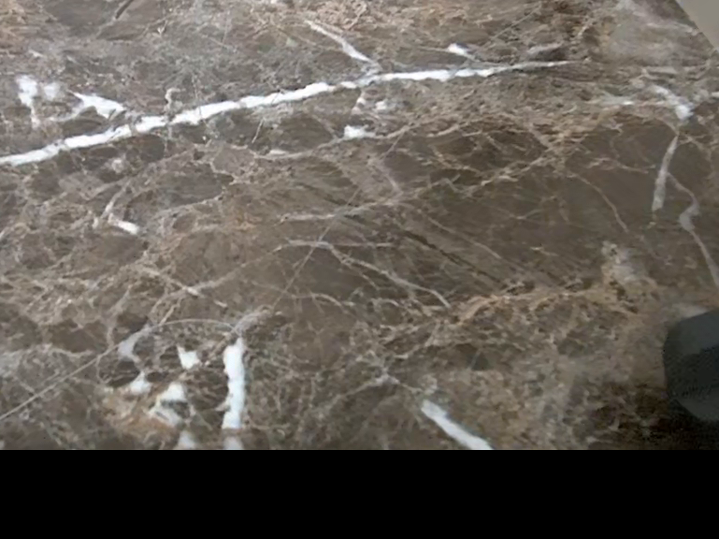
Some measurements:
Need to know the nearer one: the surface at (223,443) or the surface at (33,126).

the surface at (223,443)

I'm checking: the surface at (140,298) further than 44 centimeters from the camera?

nope

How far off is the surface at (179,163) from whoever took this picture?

21.4 centimeters

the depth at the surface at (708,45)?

33.4 centimeters

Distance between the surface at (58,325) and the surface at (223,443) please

5.7 centimeters

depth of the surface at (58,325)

16.5 centimeters

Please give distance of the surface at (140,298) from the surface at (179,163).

5.4 centimeters

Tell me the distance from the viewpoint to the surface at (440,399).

18.8 centimeters

